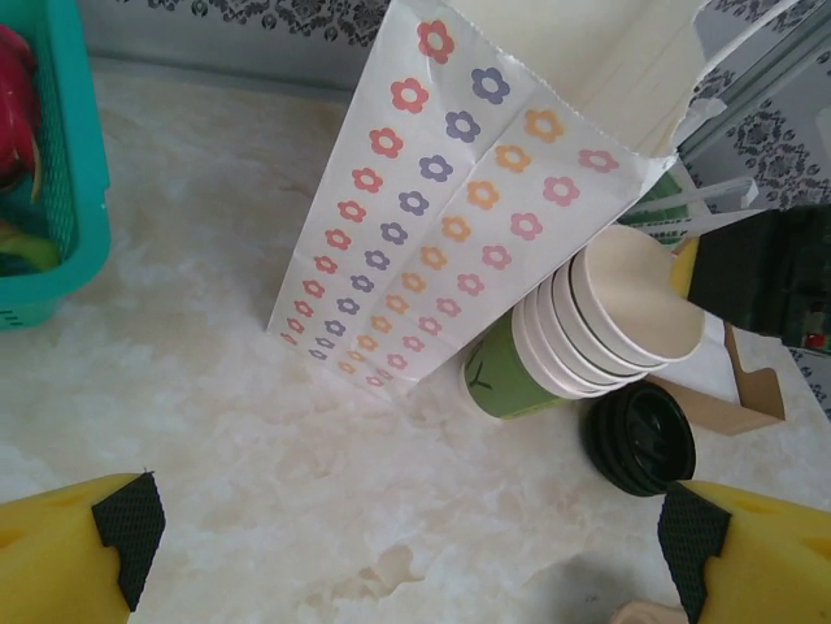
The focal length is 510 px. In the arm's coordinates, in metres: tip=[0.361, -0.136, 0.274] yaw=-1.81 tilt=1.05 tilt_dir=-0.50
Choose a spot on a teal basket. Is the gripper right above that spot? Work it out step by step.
Teal basket: at (70, 208)
Where the gripper would land: (227, 580)
Gap right in the image ≈ -0.122 m
Gap up in the image ≈ 0.167 m
Image right, in the arm's axes = (cos(yaw), sin(yaw)) = (cos(-1.81), sin(-1.81)) = (-0.237, -0.972)
Image up, in the arm's axes = (-sin(yaw), cos(yaw)) = (0.972, -0.237)
Move = gap right × image right + gap up × image up = -0.122 × (-0.237, -0.972) + 0.167 × (0.972, -0.237) = (0.191, 0.079) m
Goal = tip + move = (0.361, -0.136) + (0.191, 0.079) = (0.552, -0.057) m
Distance to move = √(0.191² + 0.079²) = 0.207 m
Lined up (within 0.02 m)? 0.207 ≥ 0.02, so no
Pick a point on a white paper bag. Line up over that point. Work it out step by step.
White paper bag: at (471, 174)
Where the gripper would land: (227, 580)
Gap right in the image ≈ 0.045 m
Gap up in the image ≈ 0.138 m
Image right, in the arm's axes = (cos(yaw), sin(yaw)) = (cos(-1.81), sin(-1.81)) = (-0.237, -0.972)
Image up, in the arm's axes = (-sin(yaw), cos(yaw)) = (0.972, -0.237)
Move = gap right × image right + gap up × image up = 0.045 × (-0.237, -0.972) + 0.138 × (0.972, -0.237) = (0.123, -0.076) m
Goal = tip + move = (0.361, -0.136) + (0.123, -0.076) = (0.484, -0.212) m
Distance to move = √(0.123² + (-0.076)²) = 0.145 m
Already lined up (within 0.02 m)? 0.145 ≥ 0.02, so no
